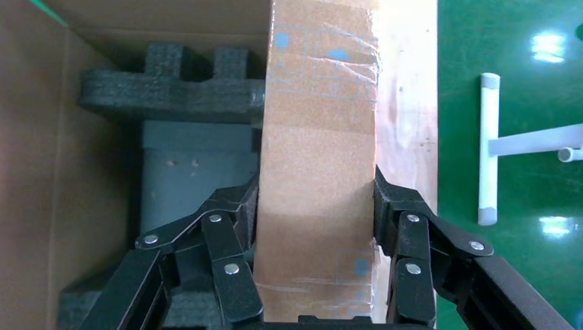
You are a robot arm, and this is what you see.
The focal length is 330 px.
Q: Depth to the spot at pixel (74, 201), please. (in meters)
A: approx. 0.396 meters
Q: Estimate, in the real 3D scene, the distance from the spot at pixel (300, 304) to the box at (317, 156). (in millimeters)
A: approx. 62 millimeters
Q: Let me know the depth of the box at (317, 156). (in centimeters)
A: approx. 14.2 centimeters
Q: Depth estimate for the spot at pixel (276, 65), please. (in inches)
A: approx. 5.7 inches
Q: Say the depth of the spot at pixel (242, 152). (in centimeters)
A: approx. 48.8 centimeters
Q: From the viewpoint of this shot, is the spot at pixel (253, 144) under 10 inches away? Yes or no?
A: no
